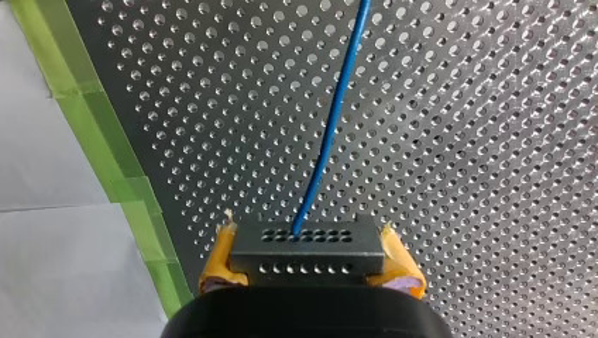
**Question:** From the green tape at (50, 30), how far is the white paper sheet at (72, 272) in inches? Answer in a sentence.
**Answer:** It comes to 11 inches.

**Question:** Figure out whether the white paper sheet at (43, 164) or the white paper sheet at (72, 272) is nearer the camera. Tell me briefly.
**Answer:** Looks like the white paper sheet at (43, 164).

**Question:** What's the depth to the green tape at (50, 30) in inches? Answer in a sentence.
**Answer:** The depth is 15 inches.

